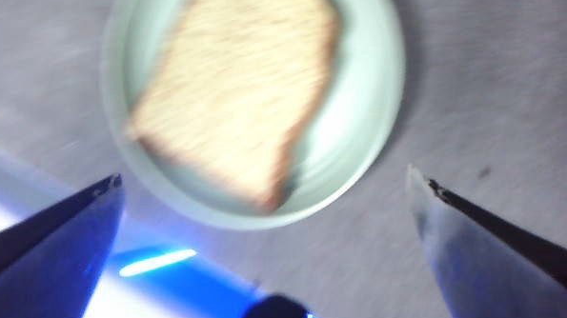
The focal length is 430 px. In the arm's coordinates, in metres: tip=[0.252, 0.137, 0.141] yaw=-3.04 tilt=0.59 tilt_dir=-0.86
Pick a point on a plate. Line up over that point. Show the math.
Plate: at (376, 18)
Where the gripper would land: (340, 169)
Offset right in the picture ≈ 0.021 m
Offset up in the picture ≈ 0.084 m
Picture right, in the arm's axes = (cos(yaw), sin(yaw)) = (cos(-3.04), sin(-3.04)) = (-0.995, -0.101)
Picture up, in the arm's axes = (-sin(yaw), cos(yaw)) = (0.101, -0.995)
Move = offset right * picture right + offset up * picture up = 0.021 * (-0.995, -0.101) + 0.084 * (0.101, -0.995) = (-0.012, -0.086) m
Target = tip + move = (0.252, 0.137) + (-0.012, -0.086) = (0.240, 0.051) m
Distance to move = sqrt((-0.012)^2 + (-0.086)^2) = 0.087 m
Lined up already (within 0.02 m)? 0.087 >= 0.02, so no
